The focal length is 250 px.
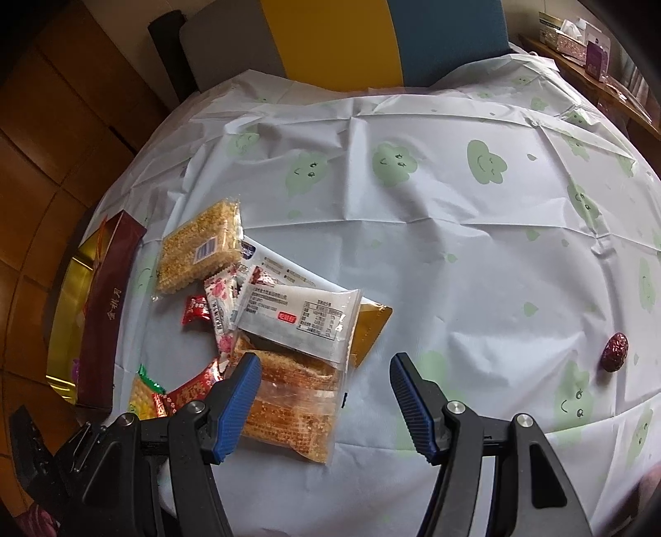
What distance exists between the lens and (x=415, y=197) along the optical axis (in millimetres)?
191

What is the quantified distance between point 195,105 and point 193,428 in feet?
2.64

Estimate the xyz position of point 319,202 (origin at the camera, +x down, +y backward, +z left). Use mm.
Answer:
(-76, -215, 4)

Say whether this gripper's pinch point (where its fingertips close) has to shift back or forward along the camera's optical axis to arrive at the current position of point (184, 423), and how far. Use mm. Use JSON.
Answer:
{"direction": "back", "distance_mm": 66}

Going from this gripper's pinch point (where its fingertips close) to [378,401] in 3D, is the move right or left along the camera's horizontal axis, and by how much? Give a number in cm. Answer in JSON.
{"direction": "right", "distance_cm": 3.2}

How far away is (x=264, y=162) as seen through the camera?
261 millimetres

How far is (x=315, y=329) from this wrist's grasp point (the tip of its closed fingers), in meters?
0.02

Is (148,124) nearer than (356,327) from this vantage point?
No

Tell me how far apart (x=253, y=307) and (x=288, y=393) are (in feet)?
0.20

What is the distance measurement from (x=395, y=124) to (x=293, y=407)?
0.29 meters

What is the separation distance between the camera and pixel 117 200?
41.5 cm

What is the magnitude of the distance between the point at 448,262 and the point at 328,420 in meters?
0.13

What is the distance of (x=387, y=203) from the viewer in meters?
0.20

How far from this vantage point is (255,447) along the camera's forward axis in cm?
14.7

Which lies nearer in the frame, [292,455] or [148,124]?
[292,455]

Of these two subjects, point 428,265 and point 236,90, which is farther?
point 236,90

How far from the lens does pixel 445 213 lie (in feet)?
0.59

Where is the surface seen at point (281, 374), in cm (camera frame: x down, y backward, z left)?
(5.1, -14.3, 2.6)

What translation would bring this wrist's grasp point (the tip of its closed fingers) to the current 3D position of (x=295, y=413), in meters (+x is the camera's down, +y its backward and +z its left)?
(0.036, -0.004, 0.018)

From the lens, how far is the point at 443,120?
0.722 ft

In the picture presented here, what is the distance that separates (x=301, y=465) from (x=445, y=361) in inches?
4.47

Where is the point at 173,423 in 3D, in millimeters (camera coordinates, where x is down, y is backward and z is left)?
(43, -62, 48)

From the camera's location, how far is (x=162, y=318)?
0.21 meters

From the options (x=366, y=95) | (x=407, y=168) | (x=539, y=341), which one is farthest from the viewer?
(x=366, y=95)

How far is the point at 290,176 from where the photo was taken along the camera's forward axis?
0.786ft

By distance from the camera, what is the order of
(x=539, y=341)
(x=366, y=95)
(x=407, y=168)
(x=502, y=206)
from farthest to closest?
(x=366, y=95) → (x=407, y=168) → (x=502, y=206) → (x=539, y=341)

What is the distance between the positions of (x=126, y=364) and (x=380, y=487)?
275mm
